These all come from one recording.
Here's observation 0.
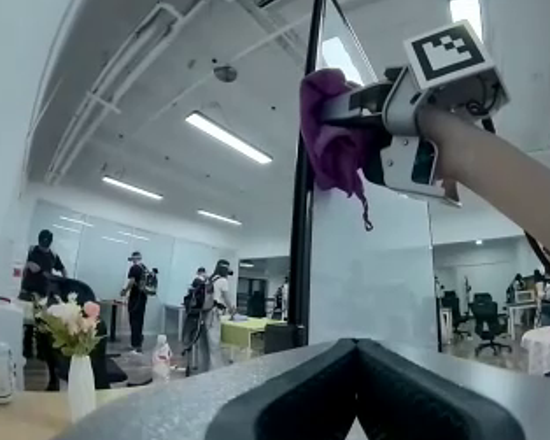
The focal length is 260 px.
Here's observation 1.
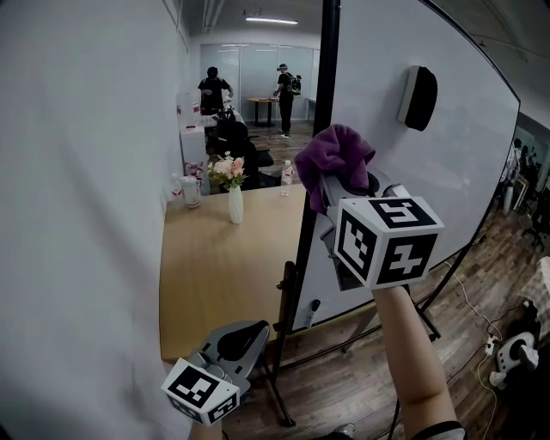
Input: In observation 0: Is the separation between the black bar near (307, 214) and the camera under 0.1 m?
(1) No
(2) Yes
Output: (1)
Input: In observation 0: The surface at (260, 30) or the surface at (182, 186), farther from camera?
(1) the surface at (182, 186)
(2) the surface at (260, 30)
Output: (1)
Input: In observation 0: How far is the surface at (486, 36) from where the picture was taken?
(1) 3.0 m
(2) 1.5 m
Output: (2)
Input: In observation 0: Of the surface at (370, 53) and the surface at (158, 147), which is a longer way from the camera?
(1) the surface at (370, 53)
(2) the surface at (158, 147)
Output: (2)
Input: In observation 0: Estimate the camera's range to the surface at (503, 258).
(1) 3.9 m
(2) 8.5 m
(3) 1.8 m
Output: (1)
